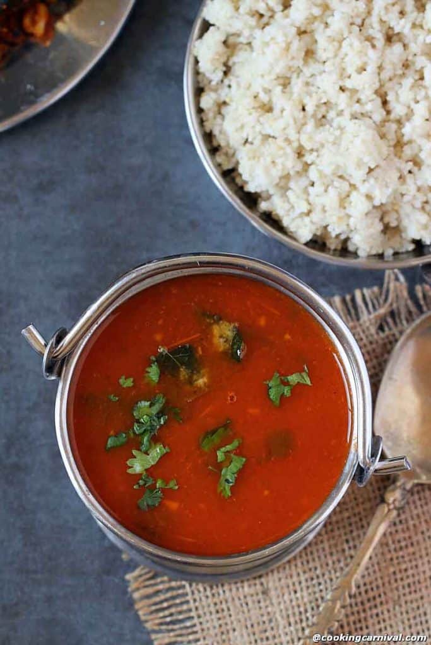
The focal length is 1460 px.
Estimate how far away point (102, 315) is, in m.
0.50
